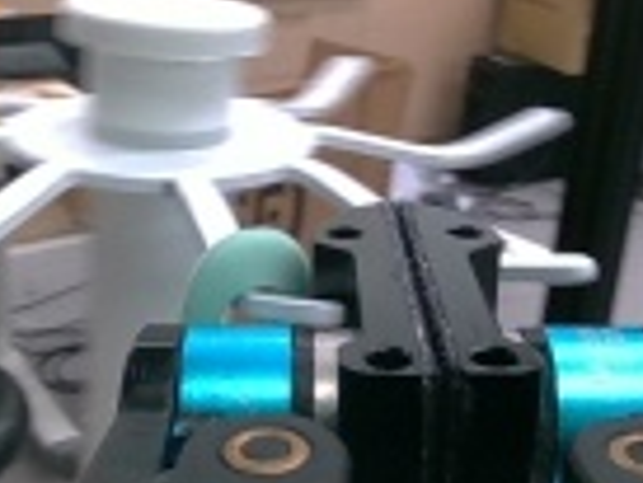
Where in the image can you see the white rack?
[161,72]

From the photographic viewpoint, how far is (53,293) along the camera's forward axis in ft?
8.088

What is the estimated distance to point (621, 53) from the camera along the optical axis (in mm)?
1368

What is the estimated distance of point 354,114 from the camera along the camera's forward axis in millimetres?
1929

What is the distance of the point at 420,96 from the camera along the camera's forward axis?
3.443 m

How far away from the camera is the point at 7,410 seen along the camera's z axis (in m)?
1.179

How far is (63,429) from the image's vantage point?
1.808m

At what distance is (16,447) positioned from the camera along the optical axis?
1163mm

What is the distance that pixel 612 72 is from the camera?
138.2cm
